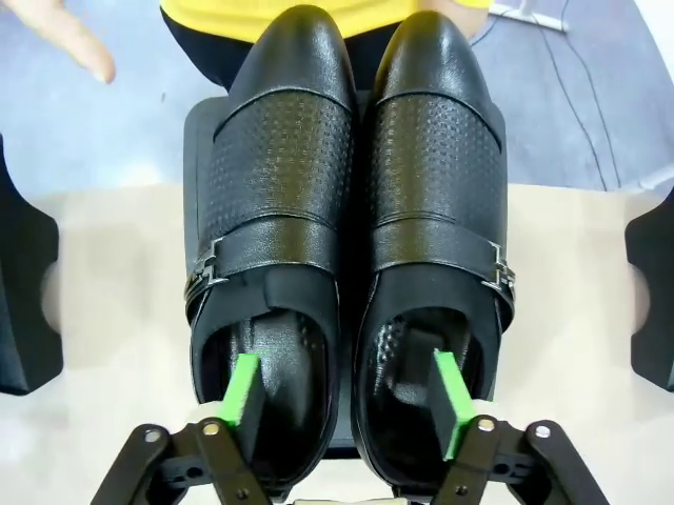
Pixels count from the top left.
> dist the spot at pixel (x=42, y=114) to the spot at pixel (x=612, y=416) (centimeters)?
209.4
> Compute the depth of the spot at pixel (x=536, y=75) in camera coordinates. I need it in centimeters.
116.8
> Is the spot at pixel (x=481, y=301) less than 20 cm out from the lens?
yes
